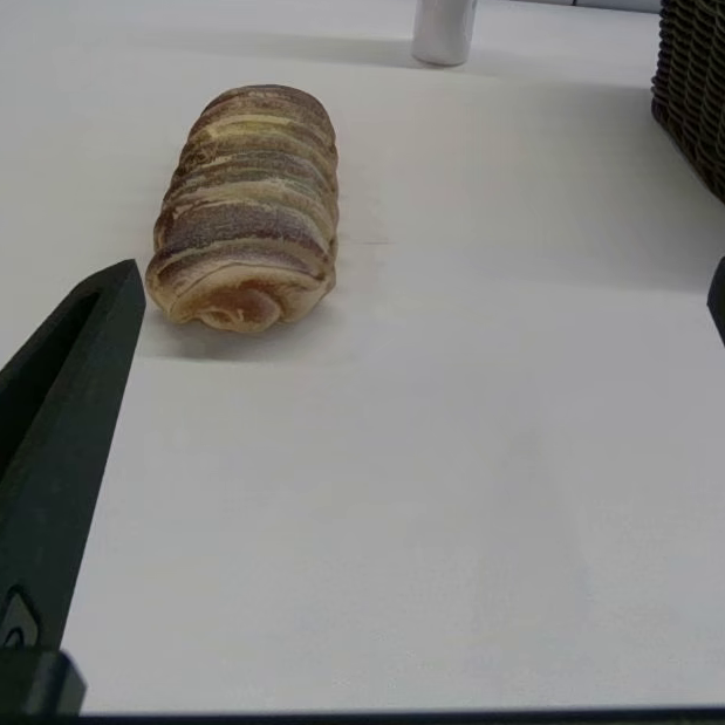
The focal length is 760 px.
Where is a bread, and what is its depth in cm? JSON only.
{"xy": [241, 275], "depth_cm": 25.9}
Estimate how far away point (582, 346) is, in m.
0.29
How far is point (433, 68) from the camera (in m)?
0.48
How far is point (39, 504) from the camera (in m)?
0.08
